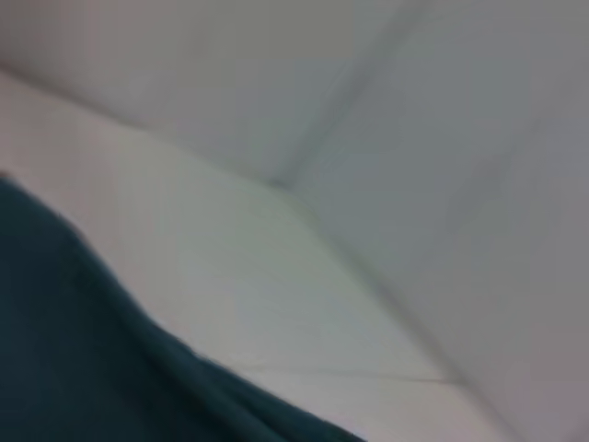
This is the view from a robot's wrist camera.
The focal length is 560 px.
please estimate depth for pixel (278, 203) roughly 1.106 meters
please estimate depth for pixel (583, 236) roughly 0.869 meters
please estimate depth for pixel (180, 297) roughly 0.561 meters
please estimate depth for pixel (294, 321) roughly 0.678 meters
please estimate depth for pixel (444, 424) roughly 0.702 meters
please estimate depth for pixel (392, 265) roughly 1.077 meters
